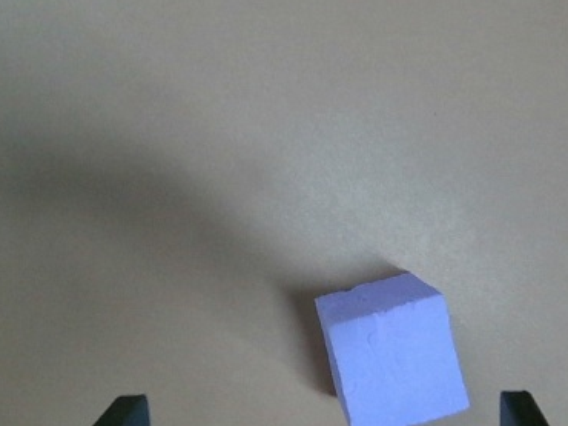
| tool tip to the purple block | 12.5 cm |
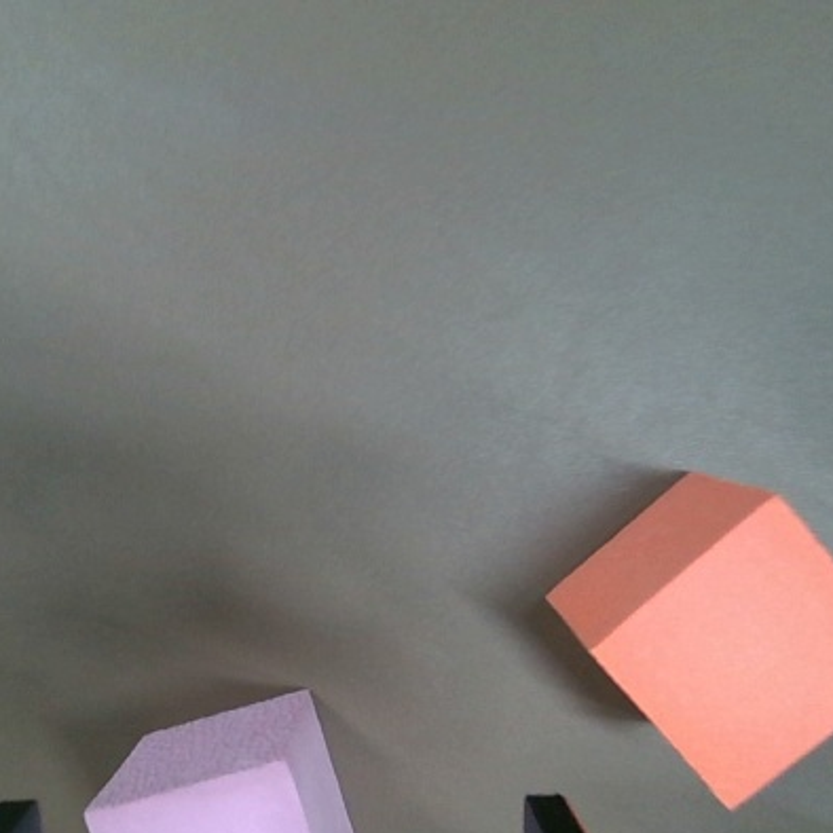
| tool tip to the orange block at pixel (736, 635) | 12.5 cm |
